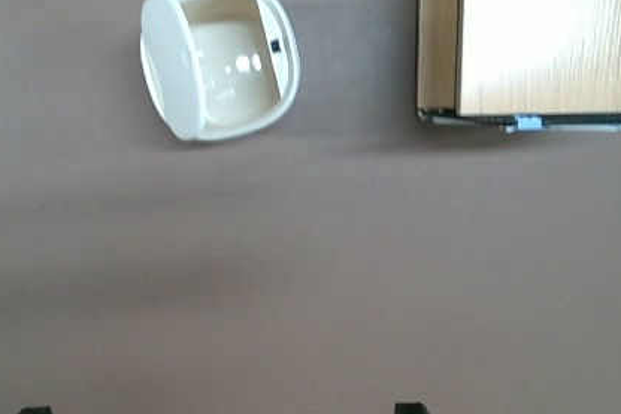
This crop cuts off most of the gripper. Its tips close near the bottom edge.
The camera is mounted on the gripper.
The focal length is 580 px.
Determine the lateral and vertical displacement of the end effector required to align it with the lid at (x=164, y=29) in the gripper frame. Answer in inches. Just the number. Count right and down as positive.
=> [-3, -6]
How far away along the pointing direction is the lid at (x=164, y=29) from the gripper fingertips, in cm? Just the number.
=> 35
